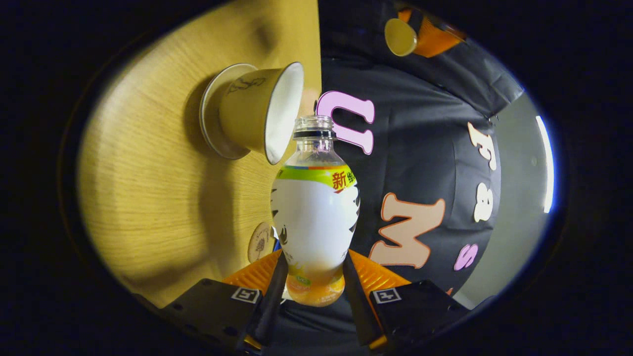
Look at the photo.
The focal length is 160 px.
- At what distance from the camera does the spot at (312, 172) appear?
(A) 222 mm (B) 82 mm (C) 135 mm (D) 365 mm
- B
- Work out how far the spot at (426, 131) is from the camera's viewpoint.
(A) 571 mm (B) 273 mm
- A
- How far from the camera would you say the spot at (353, 85) is?
(A) 136 mm (B) 608 mm (C) 64 mm (D) 287 mm
- B
- Camera-to-spot at (363, 144) range?
(A) 629 mm (B) 358 mm
- A
